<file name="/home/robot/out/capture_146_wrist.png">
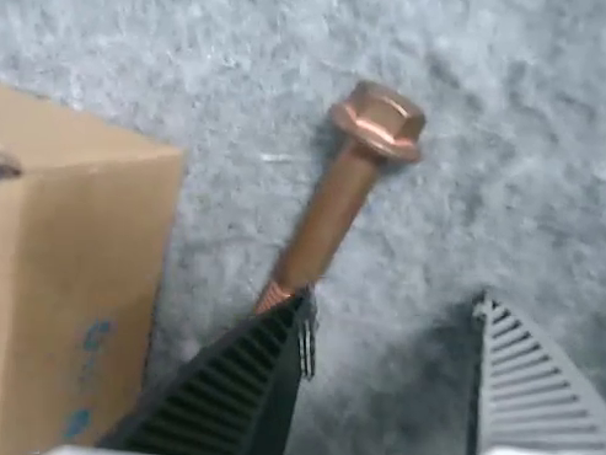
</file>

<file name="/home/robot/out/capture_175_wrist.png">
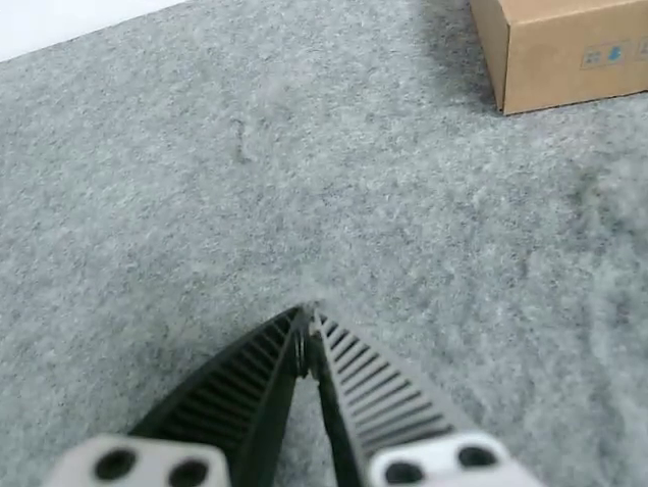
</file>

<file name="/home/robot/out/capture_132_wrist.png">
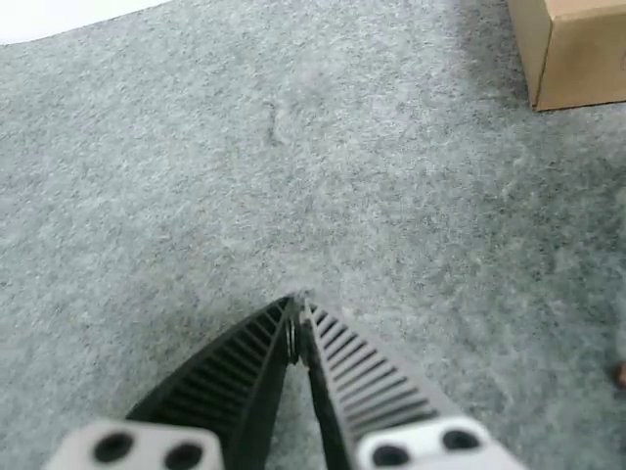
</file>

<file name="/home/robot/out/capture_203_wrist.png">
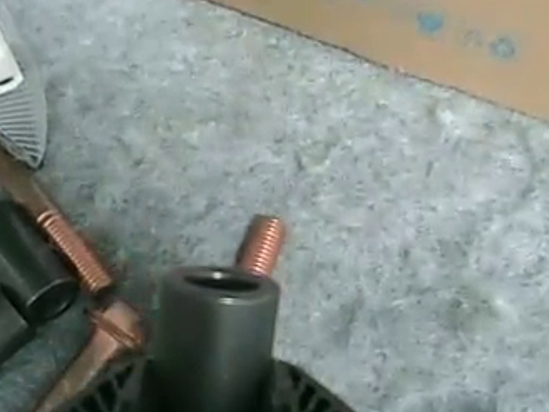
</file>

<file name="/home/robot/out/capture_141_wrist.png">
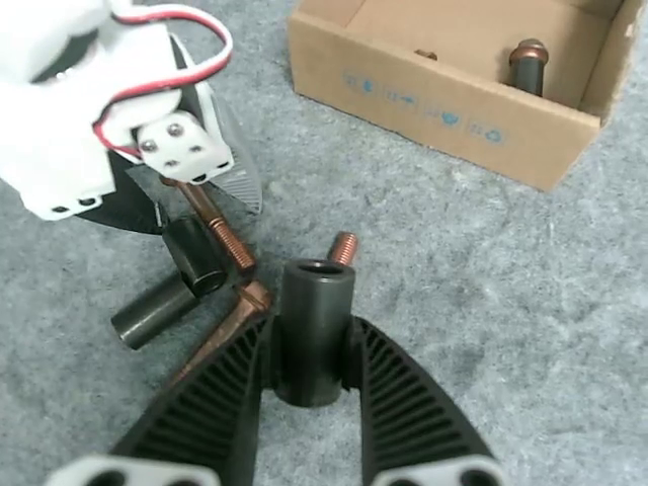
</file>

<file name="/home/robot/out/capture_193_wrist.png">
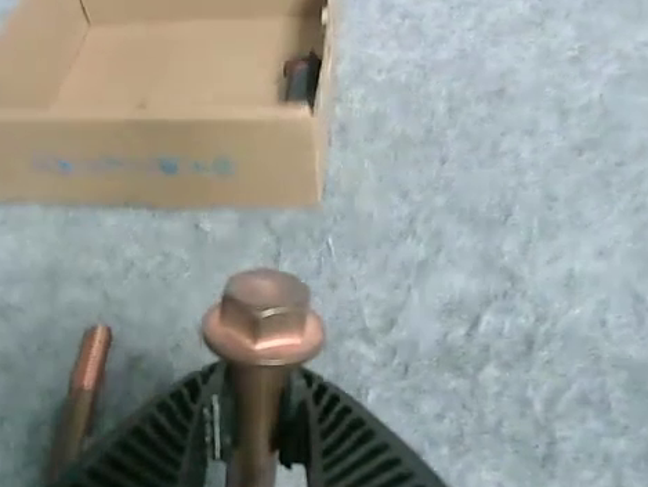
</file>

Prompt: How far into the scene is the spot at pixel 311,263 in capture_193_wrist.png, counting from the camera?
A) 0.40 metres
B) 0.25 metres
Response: B

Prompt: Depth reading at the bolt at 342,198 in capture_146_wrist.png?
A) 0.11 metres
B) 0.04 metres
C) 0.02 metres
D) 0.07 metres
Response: A

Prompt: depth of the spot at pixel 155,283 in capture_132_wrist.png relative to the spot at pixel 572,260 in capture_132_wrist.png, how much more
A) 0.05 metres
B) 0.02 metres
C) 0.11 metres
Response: A

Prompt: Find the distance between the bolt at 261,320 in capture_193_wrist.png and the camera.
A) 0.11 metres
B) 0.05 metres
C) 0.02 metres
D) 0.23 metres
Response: A

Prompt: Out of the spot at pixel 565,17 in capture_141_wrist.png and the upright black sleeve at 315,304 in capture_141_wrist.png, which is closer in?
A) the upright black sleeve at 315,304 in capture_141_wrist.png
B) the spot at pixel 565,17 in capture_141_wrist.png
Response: A

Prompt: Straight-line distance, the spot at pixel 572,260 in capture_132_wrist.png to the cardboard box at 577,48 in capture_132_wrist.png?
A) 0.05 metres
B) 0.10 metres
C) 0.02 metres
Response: B

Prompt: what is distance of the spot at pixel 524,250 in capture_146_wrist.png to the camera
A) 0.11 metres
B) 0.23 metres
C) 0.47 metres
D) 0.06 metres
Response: A

